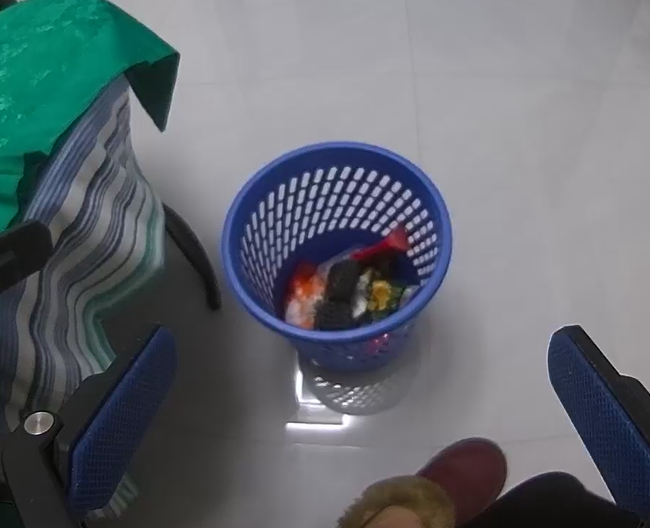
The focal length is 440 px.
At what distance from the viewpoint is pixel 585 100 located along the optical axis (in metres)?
0.872

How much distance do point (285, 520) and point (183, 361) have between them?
0.303m

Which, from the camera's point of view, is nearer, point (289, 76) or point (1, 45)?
point (1, 45)

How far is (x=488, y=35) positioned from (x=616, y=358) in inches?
34.17

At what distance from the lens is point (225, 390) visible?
681mm

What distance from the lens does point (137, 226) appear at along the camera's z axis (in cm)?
36.1

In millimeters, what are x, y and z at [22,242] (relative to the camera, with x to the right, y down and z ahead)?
(-110, -4, 135)

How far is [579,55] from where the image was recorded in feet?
3.114

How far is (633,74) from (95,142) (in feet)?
4.026

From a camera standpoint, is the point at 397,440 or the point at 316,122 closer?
the point at 397,440

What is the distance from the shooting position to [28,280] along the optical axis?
0.277 meters

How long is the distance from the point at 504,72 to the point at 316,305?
73.9 centimetres

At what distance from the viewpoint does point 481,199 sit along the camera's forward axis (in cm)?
78.3

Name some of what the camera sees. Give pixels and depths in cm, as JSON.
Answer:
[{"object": "blue perforated waste basket", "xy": [256, 258], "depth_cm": 58.4}]

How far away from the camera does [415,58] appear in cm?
98.8

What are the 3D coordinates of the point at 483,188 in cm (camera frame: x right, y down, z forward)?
(29.7, -13.8, 79.4)

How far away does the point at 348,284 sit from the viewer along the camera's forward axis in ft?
2.121
